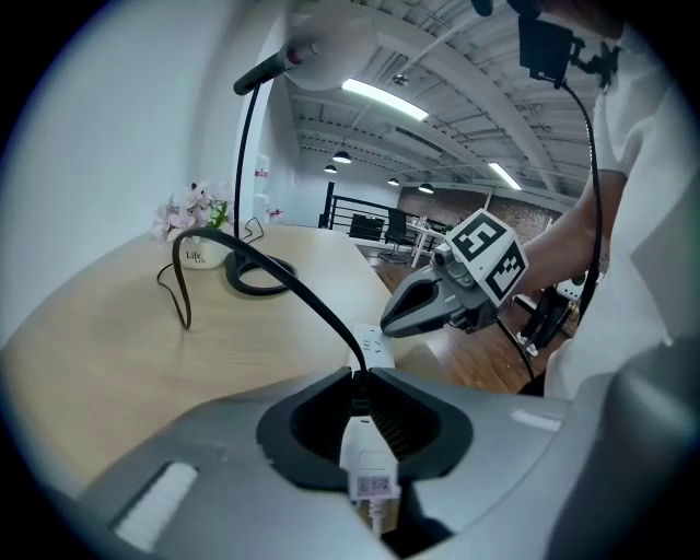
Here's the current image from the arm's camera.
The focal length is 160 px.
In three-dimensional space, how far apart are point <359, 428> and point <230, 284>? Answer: 332 mm.
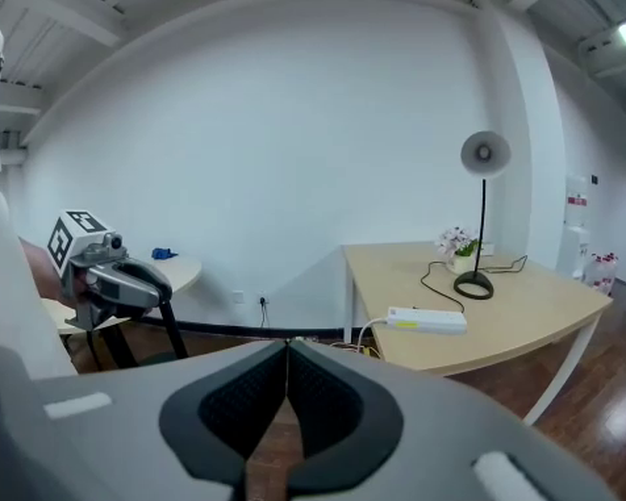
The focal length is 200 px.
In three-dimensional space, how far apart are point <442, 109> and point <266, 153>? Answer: 1162 mm.
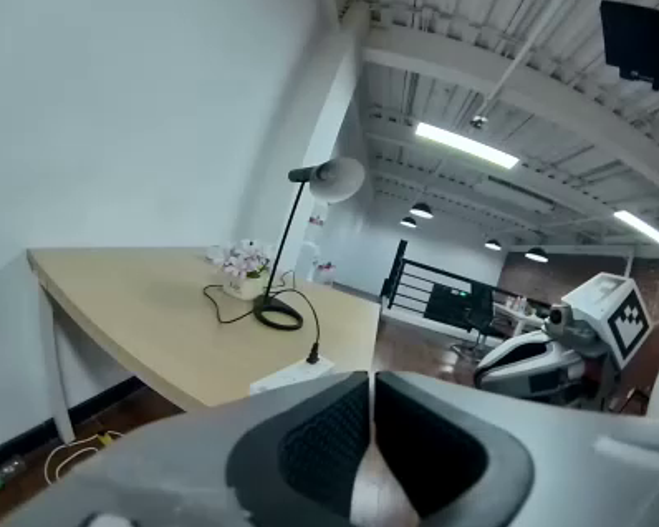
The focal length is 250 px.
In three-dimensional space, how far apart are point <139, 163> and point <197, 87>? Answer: 397 mm.
